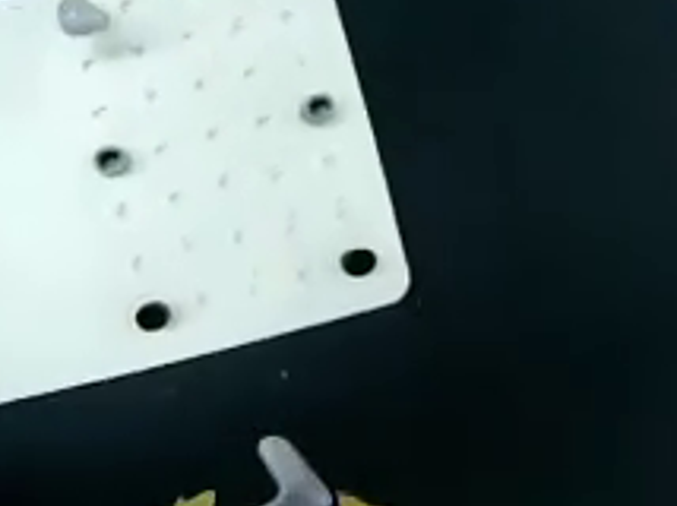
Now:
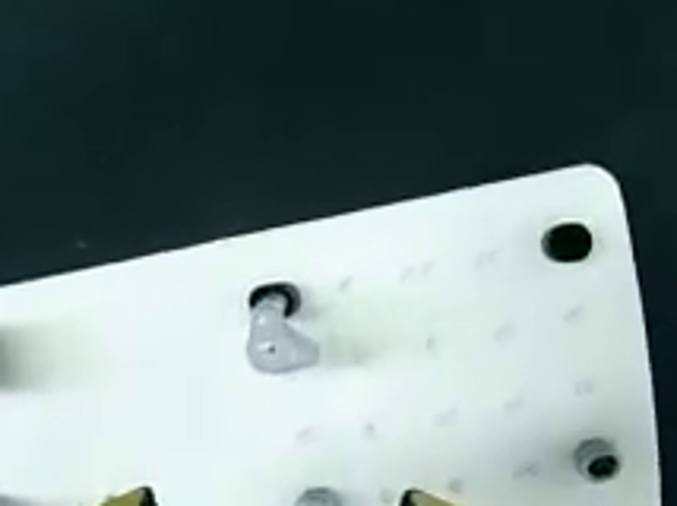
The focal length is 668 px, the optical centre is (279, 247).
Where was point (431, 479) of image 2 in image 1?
[195, 131]
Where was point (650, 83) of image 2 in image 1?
out of view
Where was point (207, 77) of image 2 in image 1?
out of view
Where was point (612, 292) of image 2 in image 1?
out of view
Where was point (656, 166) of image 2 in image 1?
out of view
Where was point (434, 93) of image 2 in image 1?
out of view
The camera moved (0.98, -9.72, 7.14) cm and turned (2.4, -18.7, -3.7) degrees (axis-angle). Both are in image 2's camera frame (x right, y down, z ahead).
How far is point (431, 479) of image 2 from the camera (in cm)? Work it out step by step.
Match in image 1: (195, 131)
Lens distortion: too large to triangulate
Depth by eye ≈ 17.6 cm
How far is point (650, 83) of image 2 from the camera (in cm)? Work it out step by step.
Match in image 1: out of view, so can't triangulate
Depth by eye ≈ 17.2 cm
